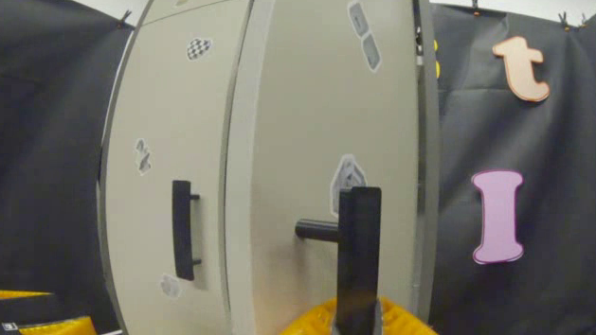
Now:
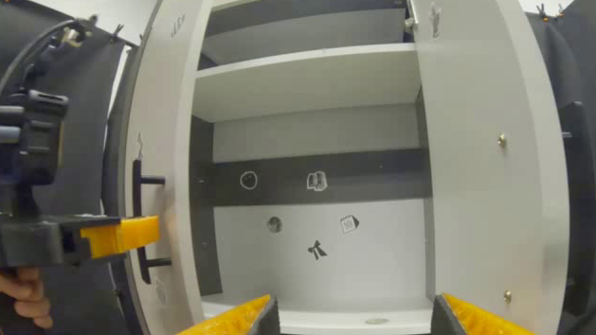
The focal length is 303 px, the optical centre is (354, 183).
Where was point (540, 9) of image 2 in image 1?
[562, 18]
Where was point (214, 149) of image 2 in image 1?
hidden
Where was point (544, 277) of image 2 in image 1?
moved
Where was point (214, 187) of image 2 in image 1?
hidden
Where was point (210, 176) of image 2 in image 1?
hidden
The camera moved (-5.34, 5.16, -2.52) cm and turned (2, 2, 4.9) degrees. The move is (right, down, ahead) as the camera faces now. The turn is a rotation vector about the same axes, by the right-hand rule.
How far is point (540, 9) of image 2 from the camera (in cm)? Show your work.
Same point in image 1: (562, 18)
Lens distortion: too large to triangulate
Depth ≈ 91.3 cm
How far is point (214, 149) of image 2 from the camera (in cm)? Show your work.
Same point in image 1: hidden, so can't triangulate
Depth ≈ 72.6 cm
